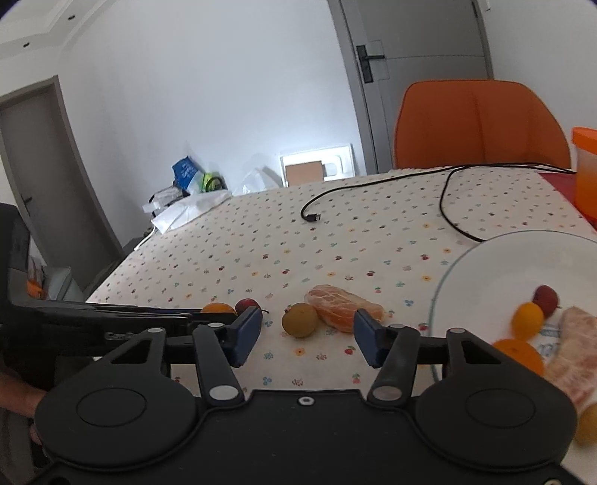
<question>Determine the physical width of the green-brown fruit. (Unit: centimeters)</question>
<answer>around 2.9cm</answer>
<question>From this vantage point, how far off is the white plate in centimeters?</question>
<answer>around 17.6cm</answer>
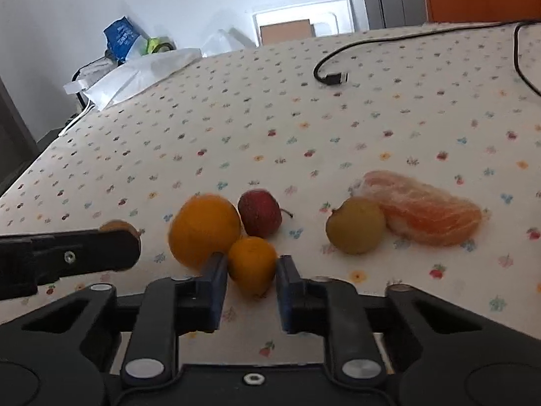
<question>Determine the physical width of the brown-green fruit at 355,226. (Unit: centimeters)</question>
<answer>around 2.8cm</answer>
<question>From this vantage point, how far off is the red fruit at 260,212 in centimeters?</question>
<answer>around 18.7cm</answer>
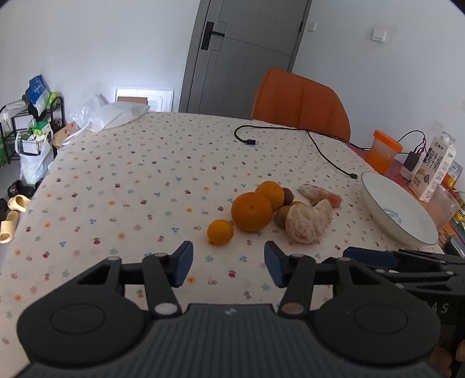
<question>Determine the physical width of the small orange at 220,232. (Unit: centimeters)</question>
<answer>around 2.6cm</answer>
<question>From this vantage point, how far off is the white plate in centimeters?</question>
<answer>around 36.1cm</answer>
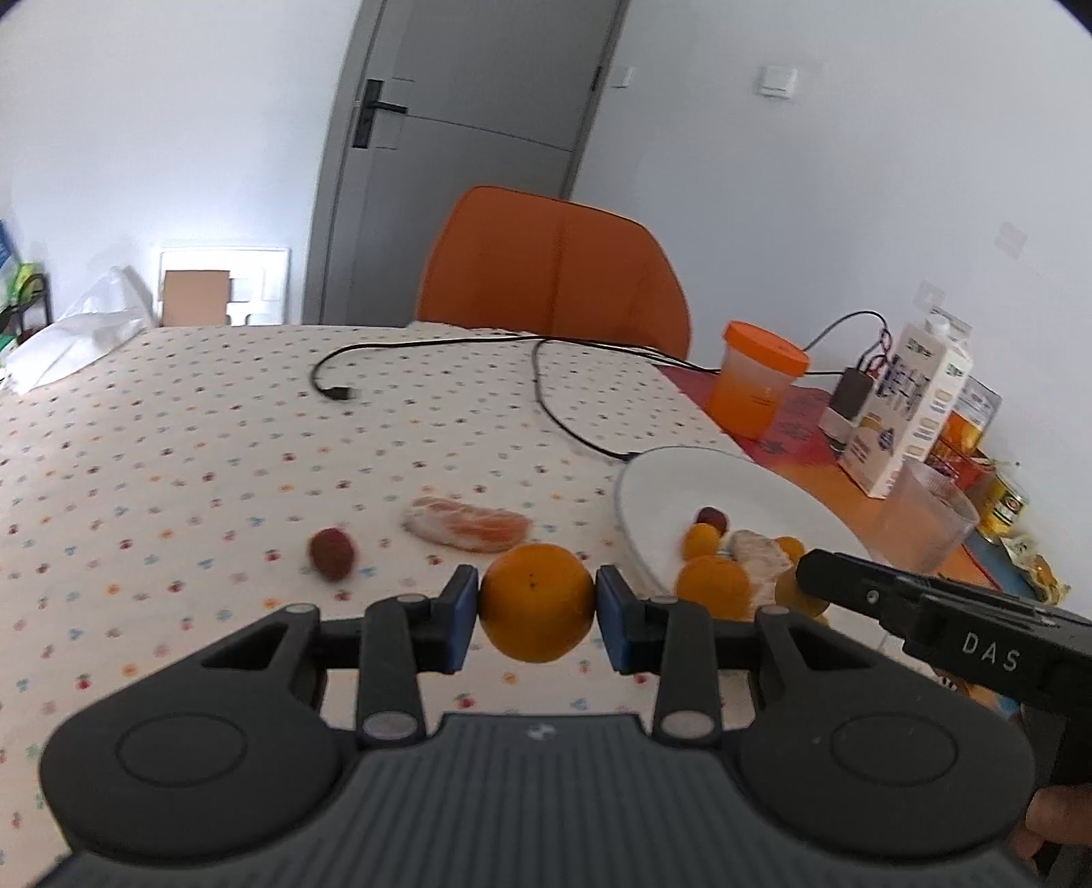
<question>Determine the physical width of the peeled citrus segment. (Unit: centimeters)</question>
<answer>around 2.6cm</answer>
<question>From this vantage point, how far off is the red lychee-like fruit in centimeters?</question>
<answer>around 22.8cm</answer>
